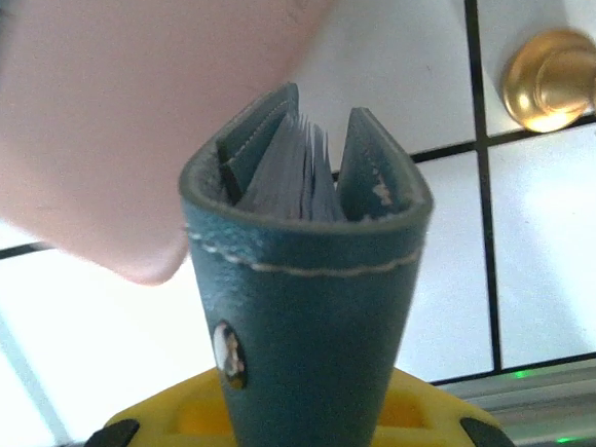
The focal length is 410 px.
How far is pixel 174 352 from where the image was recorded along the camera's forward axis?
169mm

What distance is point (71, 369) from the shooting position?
17.1 cm

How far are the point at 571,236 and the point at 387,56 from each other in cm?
9.7

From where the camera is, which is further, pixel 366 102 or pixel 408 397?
pixel 366 102

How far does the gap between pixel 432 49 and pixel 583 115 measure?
2.21 inches

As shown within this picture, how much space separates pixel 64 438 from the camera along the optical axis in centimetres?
18.5

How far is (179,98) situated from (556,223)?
138mm

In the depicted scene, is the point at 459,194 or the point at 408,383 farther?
the point at 459,194

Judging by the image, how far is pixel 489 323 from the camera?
0.17 m

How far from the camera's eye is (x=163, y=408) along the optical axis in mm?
66

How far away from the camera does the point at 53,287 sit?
157 millimetres

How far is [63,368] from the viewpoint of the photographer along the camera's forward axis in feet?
0.56

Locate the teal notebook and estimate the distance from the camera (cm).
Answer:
(301, 284), 3.9 cm

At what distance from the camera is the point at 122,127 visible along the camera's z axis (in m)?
0.11

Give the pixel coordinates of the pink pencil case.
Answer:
(112, 109)

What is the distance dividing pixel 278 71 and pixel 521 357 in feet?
0.50

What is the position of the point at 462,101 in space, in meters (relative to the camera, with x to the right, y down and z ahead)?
(0.054, -0.040, 0.135)

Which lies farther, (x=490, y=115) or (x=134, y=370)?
(x=134, y=370)

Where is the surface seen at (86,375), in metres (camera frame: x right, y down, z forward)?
(-0.092, 0.066, 0.172)
